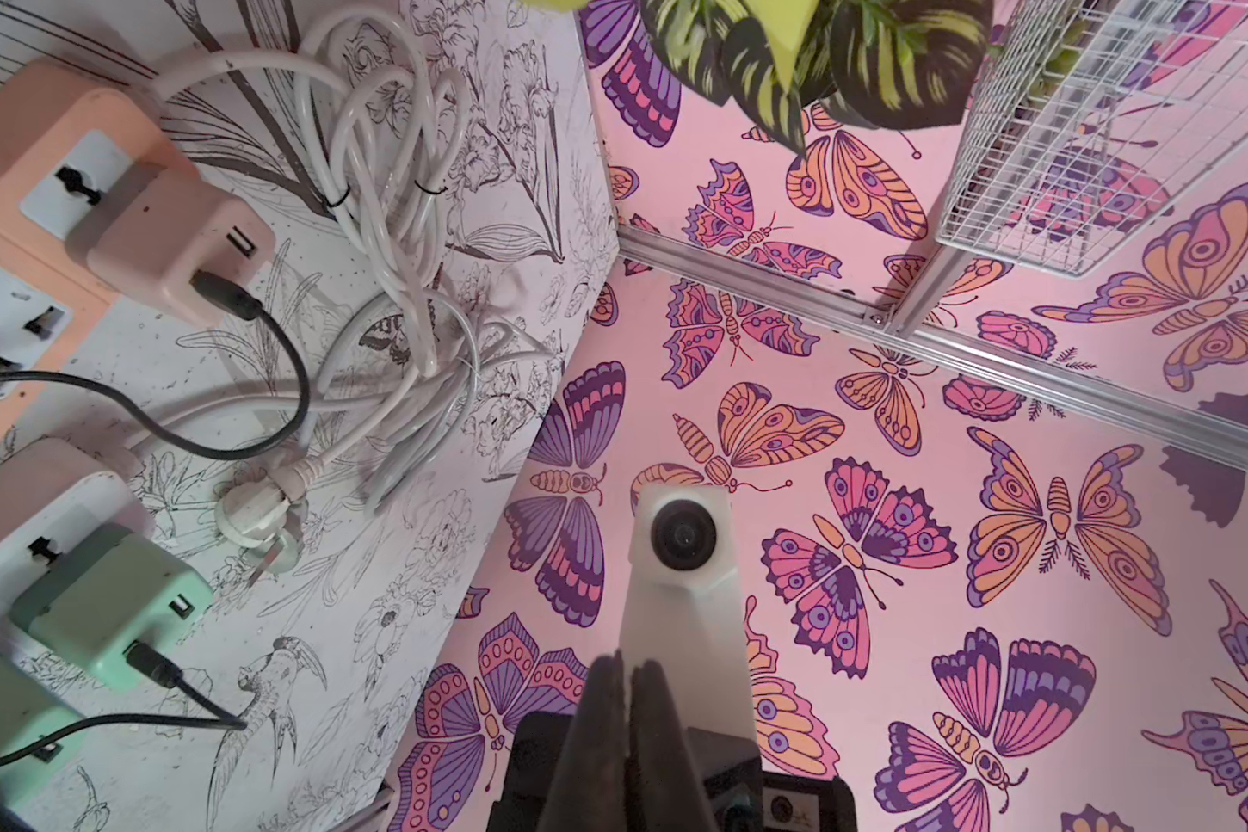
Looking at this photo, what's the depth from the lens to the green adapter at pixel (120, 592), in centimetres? 21.5 centimetres
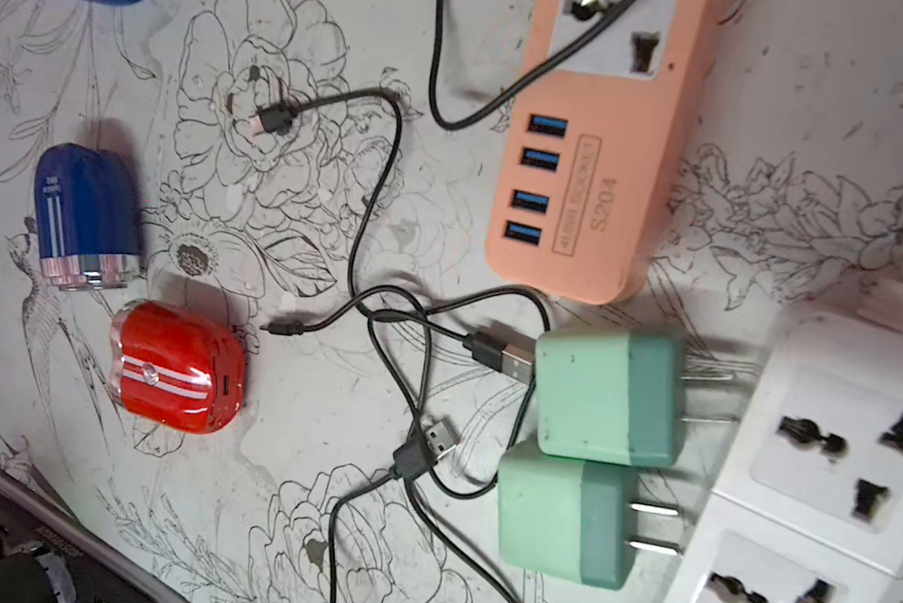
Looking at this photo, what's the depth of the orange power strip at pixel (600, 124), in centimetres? 17.6 centimetres
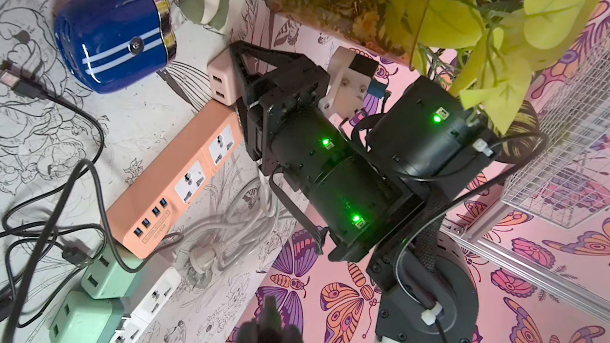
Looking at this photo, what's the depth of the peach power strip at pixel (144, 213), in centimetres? 27.5 centimetres
